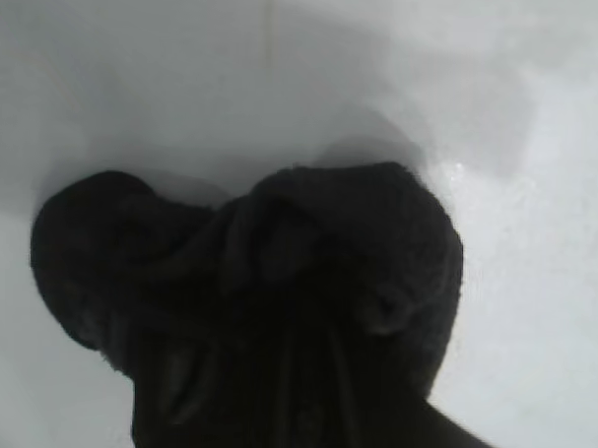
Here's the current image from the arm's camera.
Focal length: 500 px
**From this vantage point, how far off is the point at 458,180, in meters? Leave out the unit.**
0.127

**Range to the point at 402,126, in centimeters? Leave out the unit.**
12.0

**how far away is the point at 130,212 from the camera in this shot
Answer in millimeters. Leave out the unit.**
123

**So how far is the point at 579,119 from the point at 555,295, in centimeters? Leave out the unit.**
5.2

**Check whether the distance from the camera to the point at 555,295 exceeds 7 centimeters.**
yep

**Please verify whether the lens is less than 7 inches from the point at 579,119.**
yep

